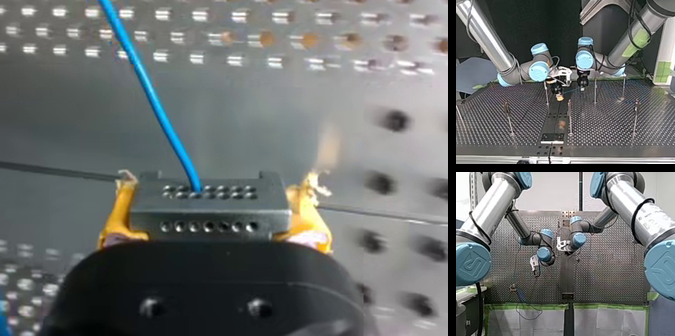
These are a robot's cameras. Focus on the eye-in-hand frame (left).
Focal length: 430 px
Give me the range from the camera to the grey perforated connector at (210, 210). -> Approximately 11.4 centimetres.
Tell me the distance from the viewpoint to the spot at (104, 305). -> Maybe 7.3 centimetres.
camera to the spot at (444, 76) longer than camera to the spot at (210, 293)? -> yes
Tell me the distance between the spot at (441, 34) and the grey perforated connector at (210, 210). -> About 14.4 centimetres, straight-line.
Any idea how far the spot at (392, 23) is from the spot at (104, 305)? -> ~18.0 centimetres
How much distance separates the camera from the spot at (441, 34)? -> Approximately 19.3 centimetres.
How far is the spot at (210, 293) from the spot at (444, 76)? -> Just about 16.9 centimetres.
How far off is the spot at (256, 42) from the spot at (212, 225)? -> Looks like 12.4 centimetres.
